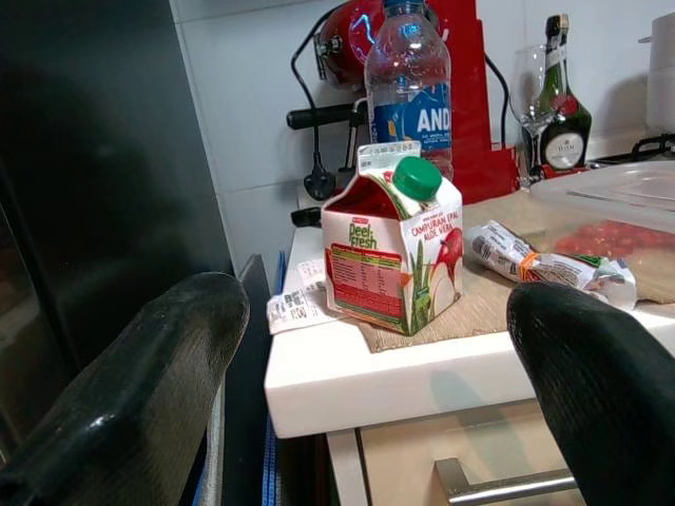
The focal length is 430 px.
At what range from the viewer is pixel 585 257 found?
247 mm

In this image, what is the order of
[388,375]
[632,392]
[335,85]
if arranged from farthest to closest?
[335,85] > [388,375] > [632,392]

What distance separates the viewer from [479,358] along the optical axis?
229 millimetres

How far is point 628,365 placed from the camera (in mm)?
62

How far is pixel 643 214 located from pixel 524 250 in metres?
0.07

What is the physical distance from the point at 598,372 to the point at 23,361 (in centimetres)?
27.0

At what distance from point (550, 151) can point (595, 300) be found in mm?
658

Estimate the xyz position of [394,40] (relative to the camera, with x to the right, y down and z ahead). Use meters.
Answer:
(0.040, -0.158, 0.319)

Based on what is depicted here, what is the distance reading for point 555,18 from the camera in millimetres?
640

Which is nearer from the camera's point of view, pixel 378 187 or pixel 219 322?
pixel 219 322

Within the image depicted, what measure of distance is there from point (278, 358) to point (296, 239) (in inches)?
12.13

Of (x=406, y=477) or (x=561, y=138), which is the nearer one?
(x=406, y=477)

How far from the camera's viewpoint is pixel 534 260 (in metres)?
0.27

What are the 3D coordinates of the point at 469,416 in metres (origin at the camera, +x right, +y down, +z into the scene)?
(0.076, 0.098, 0.255)

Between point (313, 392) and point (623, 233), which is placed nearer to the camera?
point (313, 392)

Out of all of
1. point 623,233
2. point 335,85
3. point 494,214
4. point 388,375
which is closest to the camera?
point 388,375

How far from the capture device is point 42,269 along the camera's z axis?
254mm

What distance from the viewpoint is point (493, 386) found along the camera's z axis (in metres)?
0.23

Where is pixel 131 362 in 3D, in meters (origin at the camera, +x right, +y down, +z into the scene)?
(-0.030, 0.016, 0.061)

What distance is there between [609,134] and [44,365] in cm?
87.2

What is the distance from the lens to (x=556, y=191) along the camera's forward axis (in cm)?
31.5

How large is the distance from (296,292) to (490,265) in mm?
145

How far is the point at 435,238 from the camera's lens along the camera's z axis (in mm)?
247
